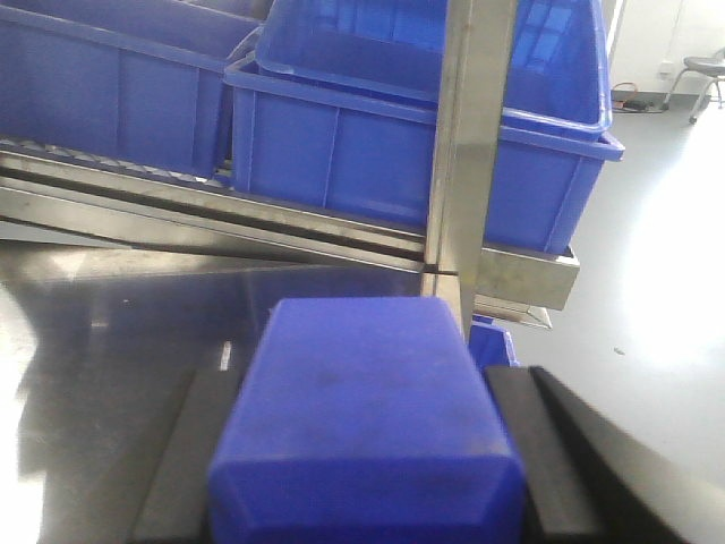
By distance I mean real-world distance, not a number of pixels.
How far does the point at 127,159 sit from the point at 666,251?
86.26 inches

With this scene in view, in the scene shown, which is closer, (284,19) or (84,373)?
(84,373)

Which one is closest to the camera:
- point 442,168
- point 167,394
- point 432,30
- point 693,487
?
point 693,487

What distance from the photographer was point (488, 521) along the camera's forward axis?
7.3cm

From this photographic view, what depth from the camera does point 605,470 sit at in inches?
2.99

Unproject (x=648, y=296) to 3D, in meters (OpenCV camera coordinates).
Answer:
(1.013, 0.154, 1.992)

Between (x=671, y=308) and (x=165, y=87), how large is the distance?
5.969ft

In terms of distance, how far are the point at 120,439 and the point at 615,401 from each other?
141.9cm

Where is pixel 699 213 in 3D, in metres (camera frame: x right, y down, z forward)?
(1.574, -0.183, 2.630)

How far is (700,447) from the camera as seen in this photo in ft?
4.533

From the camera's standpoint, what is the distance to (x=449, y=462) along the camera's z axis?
0.246 ft

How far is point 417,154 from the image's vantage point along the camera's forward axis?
2.222 feet

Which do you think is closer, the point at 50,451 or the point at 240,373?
the point at 240,373

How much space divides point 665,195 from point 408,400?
10.281 feet

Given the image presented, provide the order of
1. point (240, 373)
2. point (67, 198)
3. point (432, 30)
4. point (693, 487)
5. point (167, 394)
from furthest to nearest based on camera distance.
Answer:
point (432, 30) > point (67, 198) > point (167, 394) > point (240, 373) > point (693, 487)

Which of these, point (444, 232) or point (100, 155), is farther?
point (100, 155)

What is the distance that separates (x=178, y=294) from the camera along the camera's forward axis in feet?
1.978

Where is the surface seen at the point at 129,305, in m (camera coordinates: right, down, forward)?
(-0.240, 0.055, 0.582)

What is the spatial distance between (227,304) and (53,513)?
26.0 cm

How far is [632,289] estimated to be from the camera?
202.8cm

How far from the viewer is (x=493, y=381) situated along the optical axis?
0.338ft

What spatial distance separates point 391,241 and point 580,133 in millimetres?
251

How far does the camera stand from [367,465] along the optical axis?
7.5cm
